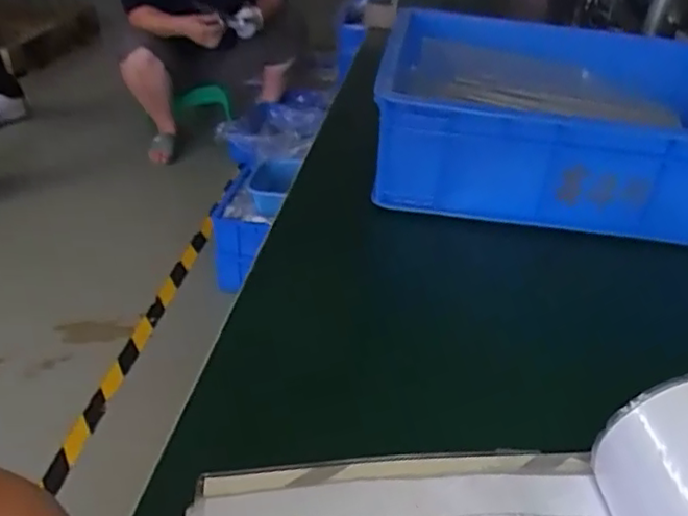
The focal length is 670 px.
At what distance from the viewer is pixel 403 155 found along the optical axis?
0.559 m

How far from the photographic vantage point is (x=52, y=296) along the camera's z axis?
57.79 inches

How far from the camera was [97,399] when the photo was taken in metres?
1.254

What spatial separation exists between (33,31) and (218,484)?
160.1 centimetres

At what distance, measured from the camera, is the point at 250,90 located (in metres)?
2.015

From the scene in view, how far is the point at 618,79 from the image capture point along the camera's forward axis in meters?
0.719

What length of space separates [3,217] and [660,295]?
4.500 feet

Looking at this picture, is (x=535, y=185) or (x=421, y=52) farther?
(x=421, y=52)

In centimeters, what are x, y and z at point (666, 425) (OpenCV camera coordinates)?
(15.5, 8.1, 30.7)

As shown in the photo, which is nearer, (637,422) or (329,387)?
(637,422)

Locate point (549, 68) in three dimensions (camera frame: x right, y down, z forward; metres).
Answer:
(0.217, -0.199, 0.694)

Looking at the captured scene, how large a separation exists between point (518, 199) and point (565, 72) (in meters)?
0.199

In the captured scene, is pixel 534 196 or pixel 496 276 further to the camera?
pixel 496 276

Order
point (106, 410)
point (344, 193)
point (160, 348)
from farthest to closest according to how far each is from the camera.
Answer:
point (160, 348)
point (106, 410)
point (344, 193)

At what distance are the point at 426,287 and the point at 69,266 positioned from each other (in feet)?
3.572

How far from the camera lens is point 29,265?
148.7 centimetres

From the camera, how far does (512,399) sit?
29.58 inches

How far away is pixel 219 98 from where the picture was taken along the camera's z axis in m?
1.869

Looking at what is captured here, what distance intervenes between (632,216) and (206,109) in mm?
1593

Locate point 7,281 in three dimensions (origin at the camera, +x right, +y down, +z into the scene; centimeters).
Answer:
(-69.1, 5.1, 144.6)

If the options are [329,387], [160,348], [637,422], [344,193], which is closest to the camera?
[637,422]

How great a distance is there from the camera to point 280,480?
0.354 meters

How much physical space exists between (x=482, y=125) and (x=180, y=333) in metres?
0.982
